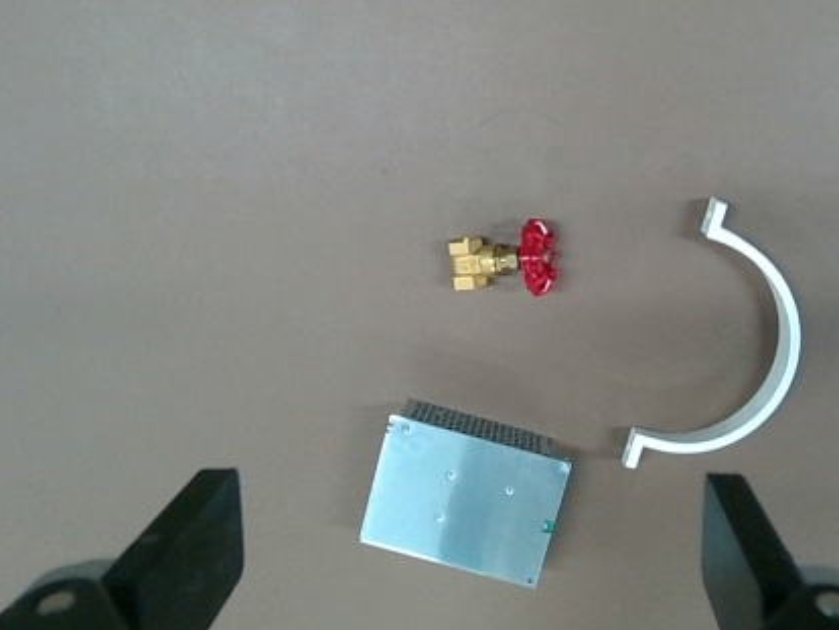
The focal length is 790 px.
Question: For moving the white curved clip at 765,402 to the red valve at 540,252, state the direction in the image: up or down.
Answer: Up

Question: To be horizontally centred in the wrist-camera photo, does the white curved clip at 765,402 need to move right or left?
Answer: Left

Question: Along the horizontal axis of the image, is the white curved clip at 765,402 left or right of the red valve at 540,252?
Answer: Right

